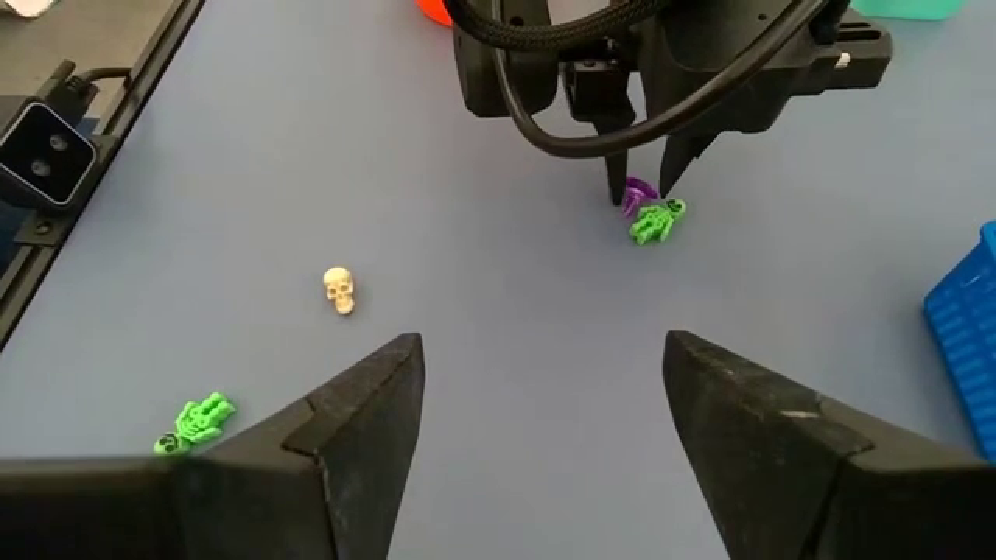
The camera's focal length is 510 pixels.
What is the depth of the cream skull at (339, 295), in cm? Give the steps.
Actual size ≈ 2.3 cm
Endpoints: (339, 268), (339, 313)
Size in pixels = 313 - 268 = 45 px
Distance = focal length × actual size / size in pixels = 510 × 2.3 / 45 = 26.1 cm
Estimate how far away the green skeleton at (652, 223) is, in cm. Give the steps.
Actual size ≈ 3.3 cm
Endpoints: (629, 231), (684, 214)
Size in pixels = √((684 - 629)² + (231 - 214)²) = 58 px
Distance = focal length × actual size / size in pixels = 510 × 3.3 / 58 = 29.0 cm
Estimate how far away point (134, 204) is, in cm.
29.5
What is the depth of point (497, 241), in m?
0.282
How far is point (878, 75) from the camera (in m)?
0.211
